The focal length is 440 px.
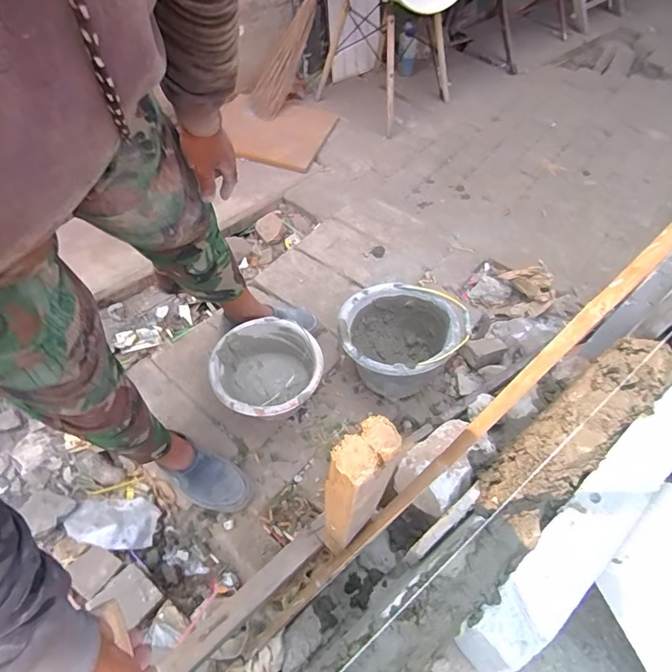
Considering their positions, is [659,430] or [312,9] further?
[312,9]

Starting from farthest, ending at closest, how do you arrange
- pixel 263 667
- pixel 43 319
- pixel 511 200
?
pixel 511 200 > pixel 263 667 > pixel 43 319

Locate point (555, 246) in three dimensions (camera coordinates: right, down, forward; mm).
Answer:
(787, -320, 1576)

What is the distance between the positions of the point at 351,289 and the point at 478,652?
99.4 centimetres

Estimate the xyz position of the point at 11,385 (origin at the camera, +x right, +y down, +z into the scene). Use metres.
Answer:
(-0.387, 0.060, 0.526)

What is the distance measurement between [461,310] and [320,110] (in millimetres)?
1325

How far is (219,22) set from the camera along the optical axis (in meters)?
0.436

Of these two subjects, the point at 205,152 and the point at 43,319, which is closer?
the point at 43,319

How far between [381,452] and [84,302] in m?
0.460

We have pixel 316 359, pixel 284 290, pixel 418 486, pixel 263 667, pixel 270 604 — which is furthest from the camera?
pixel 284 290

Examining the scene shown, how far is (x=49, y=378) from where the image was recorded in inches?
21.49

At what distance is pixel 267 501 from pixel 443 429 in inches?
18.05

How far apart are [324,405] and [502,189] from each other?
111.3 cm

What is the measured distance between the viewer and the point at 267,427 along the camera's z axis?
113.3 cm

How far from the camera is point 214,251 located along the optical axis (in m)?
0.893

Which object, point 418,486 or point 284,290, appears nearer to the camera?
point 418,486

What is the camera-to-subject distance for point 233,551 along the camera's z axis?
0.985 m

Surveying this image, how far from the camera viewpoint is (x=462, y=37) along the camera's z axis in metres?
2.393

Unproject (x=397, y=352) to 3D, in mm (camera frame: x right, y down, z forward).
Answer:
(173, 48, 1244)

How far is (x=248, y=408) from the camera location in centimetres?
97.0

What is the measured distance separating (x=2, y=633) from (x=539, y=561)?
58.0 centimetres

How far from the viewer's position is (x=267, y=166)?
1.688 metres

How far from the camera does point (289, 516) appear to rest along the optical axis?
1.040 meters
